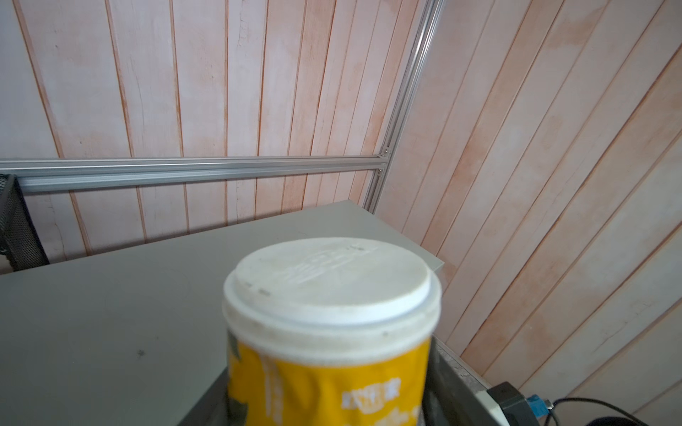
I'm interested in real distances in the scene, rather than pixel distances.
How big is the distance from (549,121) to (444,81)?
25.6 cm

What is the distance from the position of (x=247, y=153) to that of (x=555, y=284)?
0.74m

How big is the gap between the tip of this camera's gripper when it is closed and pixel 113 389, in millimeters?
159

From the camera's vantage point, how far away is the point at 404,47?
24.83 inches

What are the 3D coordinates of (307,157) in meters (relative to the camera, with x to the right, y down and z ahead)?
(-0.063, -0.139, 0.573)

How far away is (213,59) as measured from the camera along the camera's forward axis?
15.11 inches

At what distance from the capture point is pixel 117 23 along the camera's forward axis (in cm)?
30.2

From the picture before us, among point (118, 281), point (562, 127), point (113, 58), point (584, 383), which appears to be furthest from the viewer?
point (584, 383)

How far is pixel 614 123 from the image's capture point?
44.7cm

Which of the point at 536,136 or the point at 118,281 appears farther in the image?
the point at 536,136

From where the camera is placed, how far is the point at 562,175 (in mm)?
508

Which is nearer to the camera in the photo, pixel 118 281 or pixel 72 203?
pixel 118 281

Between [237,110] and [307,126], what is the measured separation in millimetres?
165

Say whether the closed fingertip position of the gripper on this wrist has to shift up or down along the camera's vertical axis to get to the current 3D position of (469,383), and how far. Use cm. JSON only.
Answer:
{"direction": "down", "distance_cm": 33.8}

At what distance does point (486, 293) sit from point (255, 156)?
671 millimetres

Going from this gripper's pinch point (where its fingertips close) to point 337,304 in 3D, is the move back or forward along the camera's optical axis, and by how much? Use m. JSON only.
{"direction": "back", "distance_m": 0.041}

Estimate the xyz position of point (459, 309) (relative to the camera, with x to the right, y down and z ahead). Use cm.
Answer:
(37.2, 24.9, 70.8)

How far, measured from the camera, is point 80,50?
0.955ft

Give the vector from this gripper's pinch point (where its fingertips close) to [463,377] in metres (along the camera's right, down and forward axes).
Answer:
(0.336, 0.330, 0.523)

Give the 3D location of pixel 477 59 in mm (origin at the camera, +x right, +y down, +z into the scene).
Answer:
(348, -362, 578)

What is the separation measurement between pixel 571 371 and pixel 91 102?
1.01 m

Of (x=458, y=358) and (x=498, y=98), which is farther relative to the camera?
(x=458, y=358)

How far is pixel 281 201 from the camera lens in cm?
60.6

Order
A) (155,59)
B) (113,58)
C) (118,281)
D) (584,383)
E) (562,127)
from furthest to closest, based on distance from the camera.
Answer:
(584,383) > (562,127) > (155,59) > (113,58) > (118,281)

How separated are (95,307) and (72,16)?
12.53 inches

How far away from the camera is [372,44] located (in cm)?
56.4

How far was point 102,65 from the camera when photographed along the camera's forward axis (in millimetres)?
308
